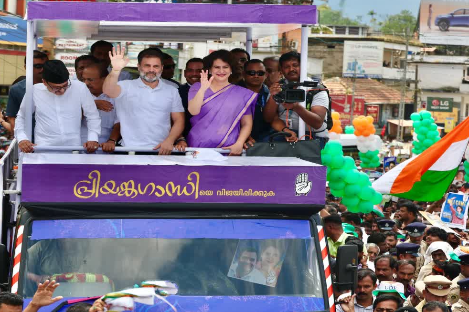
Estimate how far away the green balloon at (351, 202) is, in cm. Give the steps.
Opposite edges: (341, 201), (359, 201)
True size: about 30.6 cm
Apparent size = 359 - 341 = 18 px
Focal length: about 840 px
Distance from the camera = focal length * true size / apparent size = 840 * 30.6 / 18 = 1428.0 cm
